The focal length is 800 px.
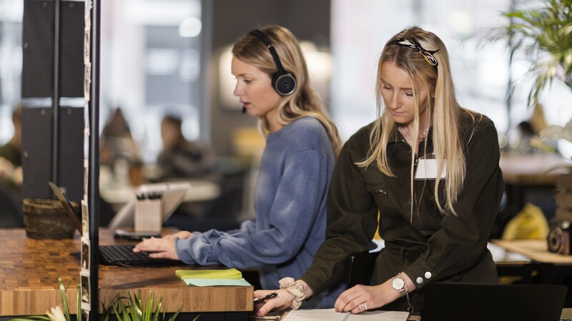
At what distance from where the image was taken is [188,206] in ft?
24.9

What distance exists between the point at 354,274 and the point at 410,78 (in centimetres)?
67

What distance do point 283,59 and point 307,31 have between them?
8463 mm

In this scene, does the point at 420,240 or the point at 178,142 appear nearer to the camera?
the point at 420,240

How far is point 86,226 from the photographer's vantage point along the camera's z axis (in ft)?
6.59

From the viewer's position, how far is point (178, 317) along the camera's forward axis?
2.28 m

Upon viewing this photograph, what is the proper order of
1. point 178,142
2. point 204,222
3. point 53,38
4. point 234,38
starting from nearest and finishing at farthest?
point 53,38 < point 204,222 < point 178,142 < point 234,38

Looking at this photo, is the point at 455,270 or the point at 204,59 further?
the point at 204,59

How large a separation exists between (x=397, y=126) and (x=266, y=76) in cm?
52

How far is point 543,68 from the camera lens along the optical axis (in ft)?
12.5

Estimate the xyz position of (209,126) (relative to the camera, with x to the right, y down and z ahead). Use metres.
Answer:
(-1.06, -0.47, 11.18)

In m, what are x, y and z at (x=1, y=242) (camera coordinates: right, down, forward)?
(-1.12, 0.32, 3.15)

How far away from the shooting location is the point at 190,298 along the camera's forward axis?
2.26 meters

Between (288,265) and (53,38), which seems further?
(53,38)

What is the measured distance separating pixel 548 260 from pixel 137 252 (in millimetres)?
2044

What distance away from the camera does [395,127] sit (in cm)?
263

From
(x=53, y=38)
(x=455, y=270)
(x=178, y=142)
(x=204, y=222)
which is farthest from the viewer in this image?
(x=178, y=142)

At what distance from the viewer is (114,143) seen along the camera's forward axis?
939cm

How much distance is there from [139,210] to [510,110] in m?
8.57

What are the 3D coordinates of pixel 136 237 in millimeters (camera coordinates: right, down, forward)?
(-614, 316, 3297)

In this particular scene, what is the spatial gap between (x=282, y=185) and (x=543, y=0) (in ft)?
6.83

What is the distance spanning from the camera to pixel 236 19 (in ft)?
36.2

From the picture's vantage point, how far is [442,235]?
2426 mm
